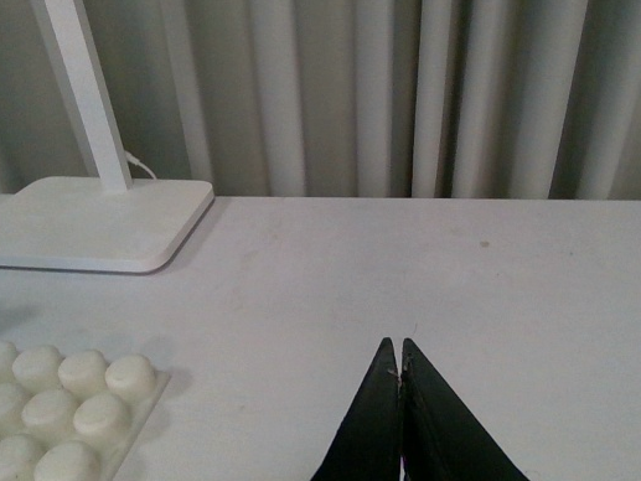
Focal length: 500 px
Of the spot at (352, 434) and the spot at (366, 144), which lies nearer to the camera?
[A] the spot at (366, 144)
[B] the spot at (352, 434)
[B] the spot at (352, 434)
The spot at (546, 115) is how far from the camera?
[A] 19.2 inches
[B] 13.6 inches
[A] 19.2 inches
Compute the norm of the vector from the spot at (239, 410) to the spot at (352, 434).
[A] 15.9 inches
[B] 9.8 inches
[B] 9.8 inches
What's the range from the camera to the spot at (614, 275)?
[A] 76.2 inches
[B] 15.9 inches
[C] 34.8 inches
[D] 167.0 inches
[B] 15.9 inches
